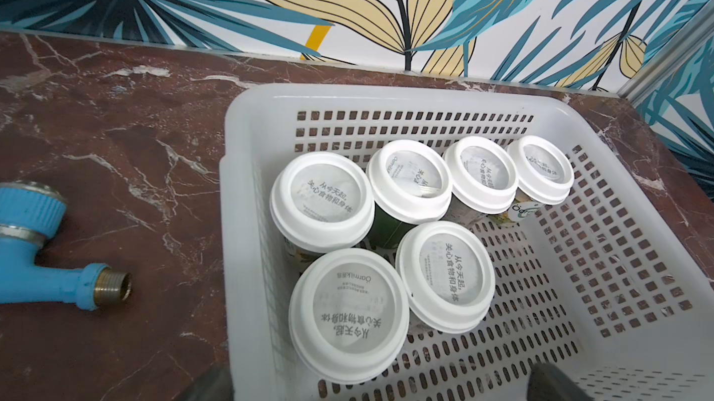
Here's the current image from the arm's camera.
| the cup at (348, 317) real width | 2.7 inches. |
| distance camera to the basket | 12.7 inches. |
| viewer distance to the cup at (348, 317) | 7.8 inches. |
